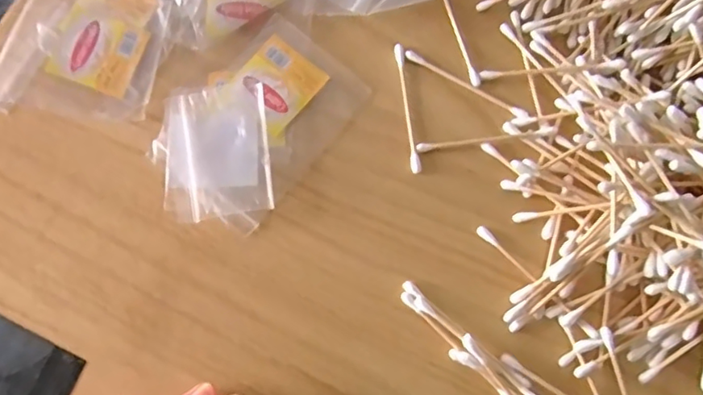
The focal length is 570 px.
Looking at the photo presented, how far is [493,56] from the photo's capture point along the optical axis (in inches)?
11.95

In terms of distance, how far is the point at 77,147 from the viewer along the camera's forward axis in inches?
11.17

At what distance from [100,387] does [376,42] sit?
0.214 metres

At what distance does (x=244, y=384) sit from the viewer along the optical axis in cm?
25.6

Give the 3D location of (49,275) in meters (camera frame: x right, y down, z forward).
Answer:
(-0.142, 0.037, 0.268)

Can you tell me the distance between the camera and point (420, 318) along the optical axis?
0.872ft

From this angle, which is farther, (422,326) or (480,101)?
(480,101)

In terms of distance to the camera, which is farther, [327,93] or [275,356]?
[327,93]

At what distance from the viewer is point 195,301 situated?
0.266 meters

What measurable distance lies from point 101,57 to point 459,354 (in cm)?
23.1

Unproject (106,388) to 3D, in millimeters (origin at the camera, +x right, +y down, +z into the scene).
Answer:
(-110, 86, 255)

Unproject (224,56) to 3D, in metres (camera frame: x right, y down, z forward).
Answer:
(-0.067, -0.074, 0.298)

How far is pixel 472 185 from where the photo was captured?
28.5cm

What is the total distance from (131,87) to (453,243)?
0.181 metres

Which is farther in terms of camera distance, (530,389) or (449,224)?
(449,224)

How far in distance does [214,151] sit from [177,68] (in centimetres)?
5.3

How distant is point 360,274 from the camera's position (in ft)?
0.895

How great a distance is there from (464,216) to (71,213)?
191 mm

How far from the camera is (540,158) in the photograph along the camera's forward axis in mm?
289

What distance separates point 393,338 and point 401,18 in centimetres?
16.6

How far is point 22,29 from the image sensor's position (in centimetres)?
29.6
